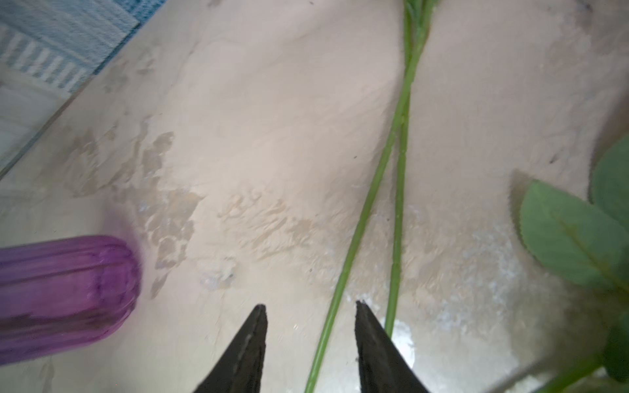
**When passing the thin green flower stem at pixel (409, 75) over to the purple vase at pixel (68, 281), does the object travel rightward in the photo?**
no

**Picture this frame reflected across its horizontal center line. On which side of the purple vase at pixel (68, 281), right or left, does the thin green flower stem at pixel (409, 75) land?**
right

